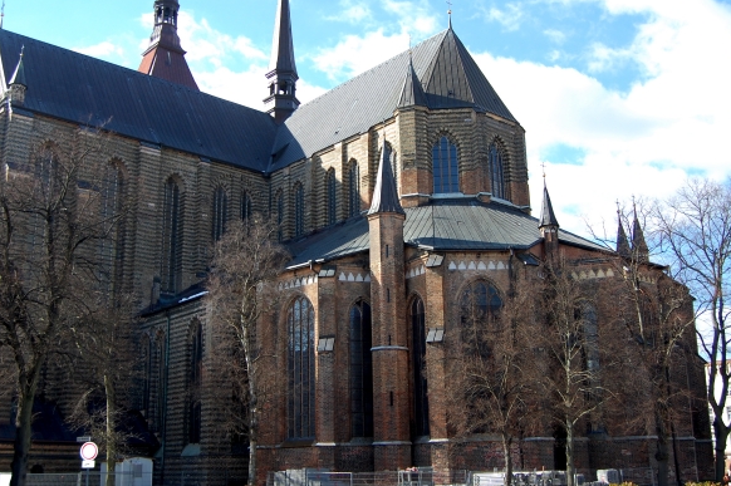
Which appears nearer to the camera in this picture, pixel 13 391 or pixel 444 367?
pixel 444 367

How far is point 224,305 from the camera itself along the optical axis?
35215 millimetres

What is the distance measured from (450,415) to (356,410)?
4.88 metres

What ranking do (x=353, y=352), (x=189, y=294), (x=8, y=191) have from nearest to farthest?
(x=8, y=191) → (x=353, y=352) → (x=189, y=294)

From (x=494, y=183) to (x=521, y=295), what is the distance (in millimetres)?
12101

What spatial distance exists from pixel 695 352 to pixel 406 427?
1365 centimetres

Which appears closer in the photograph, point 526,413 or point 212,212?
point 526,413

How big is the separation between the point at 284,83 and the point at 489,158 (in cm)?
2829

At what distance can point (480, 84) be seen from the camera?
44348 mm

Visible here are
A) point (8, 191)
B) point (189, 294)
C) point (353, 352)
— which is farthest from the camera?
point (189, 294)

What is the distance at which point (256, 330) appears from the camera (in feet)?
121

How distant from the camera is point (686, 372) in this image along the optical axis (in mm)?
35080

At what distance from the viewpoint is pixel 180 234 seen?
48.4 m

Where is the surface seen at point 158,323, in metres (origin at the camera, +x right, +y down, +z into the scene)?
(-10.93, 4.25, 44.40)

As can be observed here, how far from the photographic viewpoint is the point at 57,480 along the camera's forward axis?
37070 mm

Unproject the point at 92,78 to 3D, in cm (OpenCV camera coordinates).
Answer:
(-1603, -966, 4876)

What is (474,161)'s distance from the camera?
41561 millimetres

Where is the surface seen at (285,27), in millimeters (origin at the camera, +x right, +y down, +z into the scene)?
(-6655, -18034, 69495)

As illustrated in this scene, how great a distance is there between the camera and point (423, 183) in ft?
134

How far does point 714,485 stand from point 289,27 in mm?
57270

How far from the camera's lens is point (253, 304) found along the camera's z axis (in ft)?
115

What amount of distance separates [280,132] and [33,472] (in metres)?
27.0
